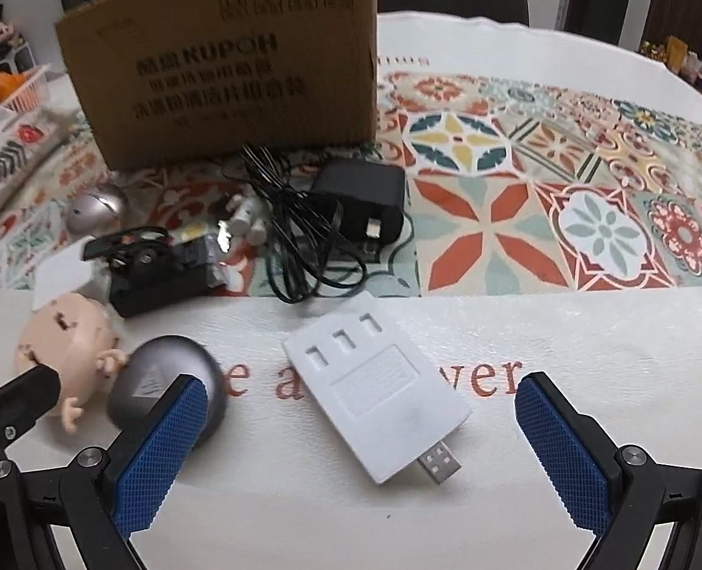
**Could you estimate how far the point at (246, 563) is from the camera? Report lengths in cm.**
11.8cm

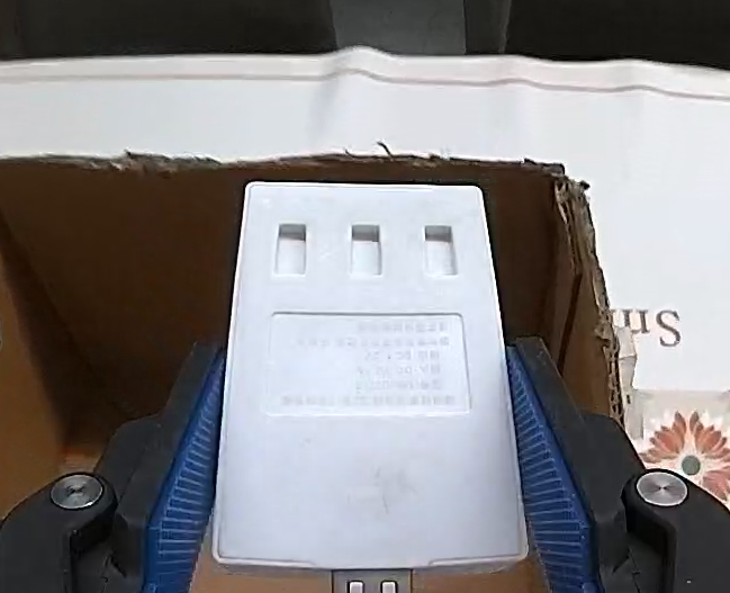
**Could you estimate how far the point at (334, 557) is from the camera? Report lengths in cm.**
9.5cm

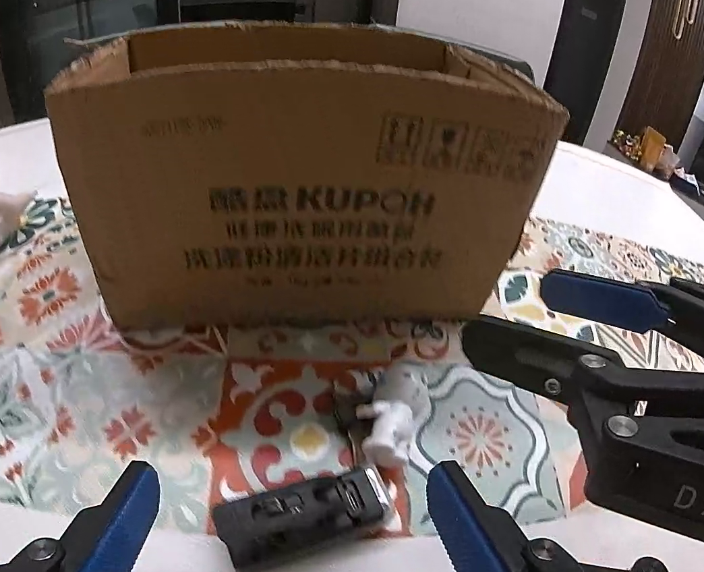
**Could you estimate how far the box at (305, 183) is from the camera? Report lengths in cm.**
17.6cm

